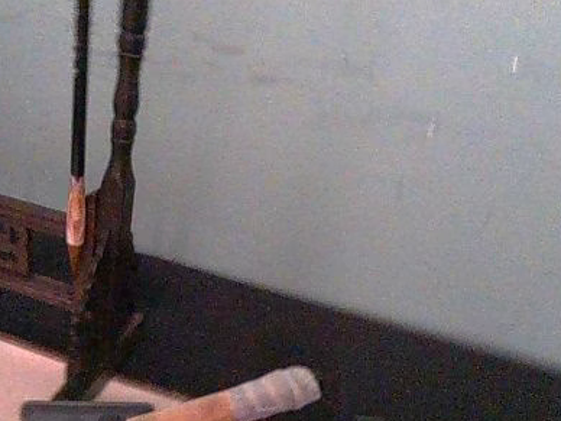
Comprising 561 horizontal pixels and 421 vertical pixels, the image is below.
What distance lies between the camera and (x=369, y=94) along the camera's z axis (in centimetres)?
40.7

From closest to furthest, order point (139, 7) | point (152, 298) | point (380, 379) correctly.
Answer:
point (139, 7) < point (380, 379) < point (152, 298)

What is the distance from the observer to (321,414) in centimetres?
35.4

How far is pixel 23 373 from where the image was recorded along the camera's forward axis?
0.330m

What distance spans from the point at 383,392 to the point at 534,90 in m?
0.217

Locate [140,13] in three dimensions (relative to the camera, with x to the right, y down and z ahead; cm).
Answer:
(-6.2, -8.6, 25.1)

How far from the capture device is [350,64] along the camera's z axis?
1.319 feet

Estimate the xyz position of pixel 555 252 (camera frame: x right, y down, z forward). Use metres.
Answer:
(0.192, 0.031, 0.422)

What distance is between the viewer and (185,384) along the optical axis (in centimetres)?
35.4

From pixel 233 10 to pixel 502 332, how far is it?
313 mm

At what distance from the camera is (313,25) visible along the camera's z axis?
398 mm

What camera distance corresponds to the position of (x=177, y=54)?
0.423m

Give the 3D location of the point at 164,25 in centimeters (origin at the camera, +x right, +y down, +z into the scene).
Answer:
(-8.5, -13.4, 41.7)

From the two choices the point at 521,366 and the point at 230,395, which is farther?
the point at 521,366

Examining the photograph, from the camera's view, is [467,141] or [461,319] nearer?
[467,141]

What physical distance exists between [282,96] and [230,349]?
18.5cm

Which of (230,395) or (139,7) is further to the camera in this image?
(139,7)

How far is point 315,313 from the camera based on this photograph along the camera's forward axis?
45.5cm

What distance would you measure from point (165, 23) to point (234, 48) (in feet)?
0.179

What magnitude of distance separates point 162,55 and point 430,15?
0.614 feet

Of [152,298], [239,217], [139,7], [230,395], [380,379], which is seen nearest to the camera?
[230,395]

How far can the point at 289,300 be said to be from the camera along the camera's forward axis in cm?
46.5

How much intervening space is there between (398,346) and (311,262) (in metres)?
0.093
